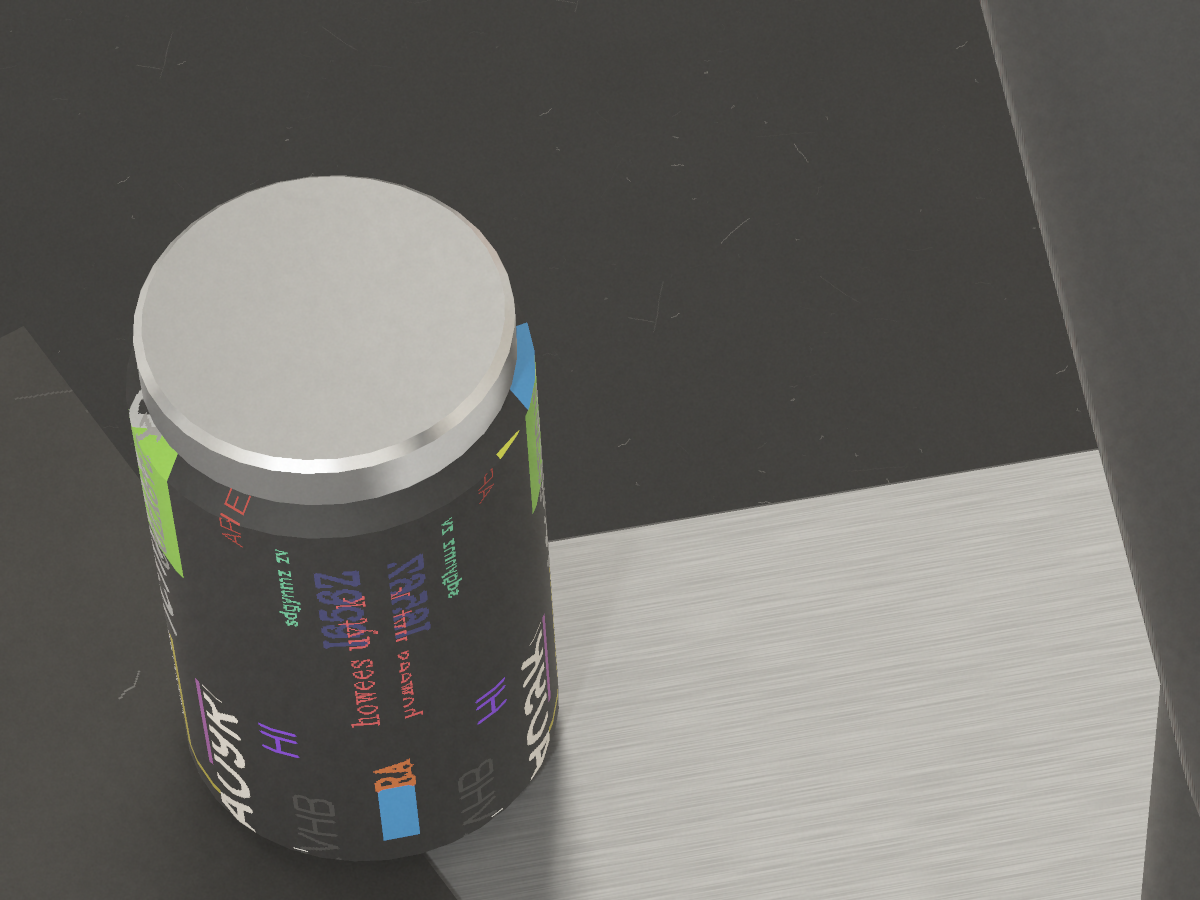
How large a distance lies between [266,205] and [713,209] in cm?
142.5

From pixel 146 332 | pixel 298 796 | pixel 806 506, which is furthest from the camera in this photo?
pixel 806 506

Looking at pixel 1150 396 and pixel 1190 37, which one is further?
pixel 1150 396

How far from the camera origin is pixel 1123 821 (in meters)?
1.145

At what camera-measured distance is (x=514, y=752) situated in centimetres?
113.1

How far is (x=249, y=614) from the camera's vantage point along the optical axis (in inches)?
41.95

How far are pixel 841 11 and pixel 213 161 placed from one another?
0.336 meters

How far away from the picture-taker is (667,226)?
97.55 inches

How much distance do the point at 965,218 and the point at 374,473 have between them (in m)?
1.471

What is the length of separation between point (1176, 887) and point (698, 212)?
5.275 feet

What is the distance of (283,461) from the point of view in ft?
3.361

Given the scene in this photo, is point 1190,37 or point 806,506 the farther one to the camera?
point 806,506

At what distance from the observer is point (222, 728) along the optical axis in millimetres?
1114

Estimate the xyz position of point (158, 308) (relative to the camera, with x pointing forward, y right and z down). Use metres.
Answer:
(1.050, -0.094, -0.030)

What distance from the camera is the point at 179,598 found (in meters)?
1.085

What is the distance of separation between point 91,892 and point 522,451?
165mm

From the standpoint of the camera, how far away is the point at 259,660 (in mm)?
1079

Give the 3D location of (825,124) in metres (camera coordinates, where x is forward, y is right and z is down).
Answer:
(2.515, 0.115, -0.166)

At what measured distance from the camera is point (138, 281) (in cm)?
246.8

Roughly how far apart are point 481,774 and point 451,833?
19mm

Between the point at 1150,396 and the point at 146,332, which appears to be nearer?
the point at 1150,396

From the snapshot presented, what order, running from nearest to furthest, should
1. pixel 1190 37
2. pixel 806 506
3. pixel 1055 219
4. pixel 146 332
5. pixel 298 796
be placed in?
pixel 1190 37, pixel 1055 219, pixel 146 332, pixel 298 796, pixel 806 506

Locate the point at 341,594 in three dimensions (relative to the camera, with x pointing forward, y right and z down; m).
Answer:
(1.053, -0.055, 0.031)
